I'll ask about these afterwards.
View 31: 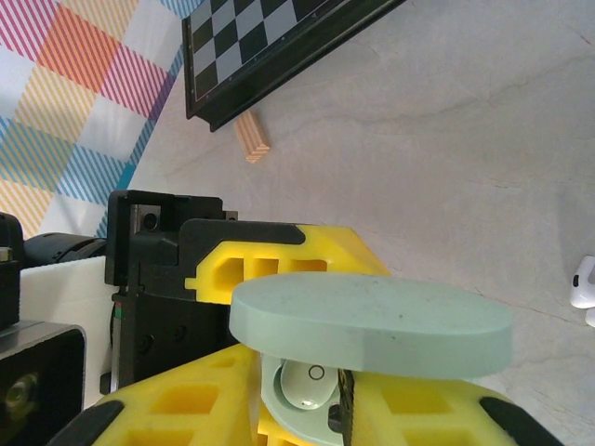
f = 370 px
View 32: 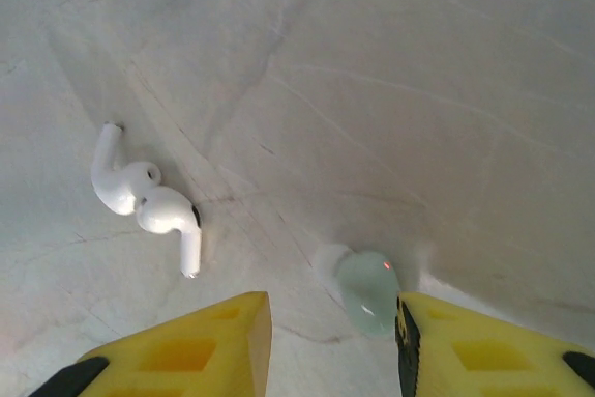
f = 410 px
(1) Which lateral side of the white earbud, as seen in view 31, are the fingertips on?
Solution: left
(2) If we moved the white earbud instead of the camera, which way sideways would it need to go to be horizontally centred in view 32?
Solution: right
